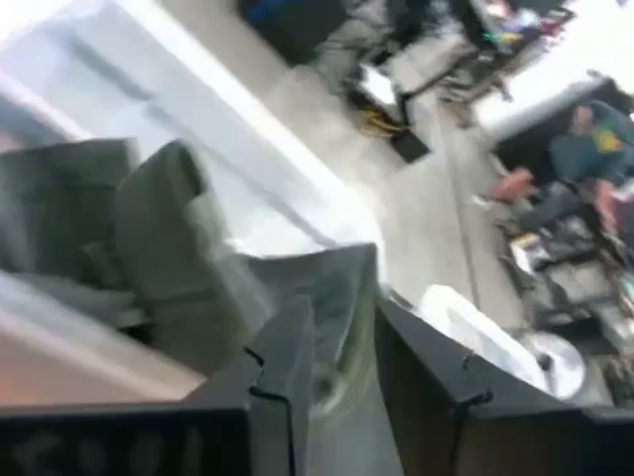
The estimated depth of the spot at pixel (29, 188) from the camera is twenty-seven centimetres.
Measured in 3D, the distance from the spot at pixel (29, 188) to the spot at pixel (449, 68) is three hundred thirty-one centimetres.
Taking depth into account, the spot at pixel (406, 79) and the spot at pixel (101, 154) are three hundred eighty-two centimetres apart.
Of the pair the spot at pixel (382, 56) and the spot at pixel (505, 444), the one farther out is the spot at pixel (382, 56).
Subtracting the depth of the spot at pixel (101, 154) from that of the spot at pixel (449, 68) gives two hundred eighty-five centimetres.
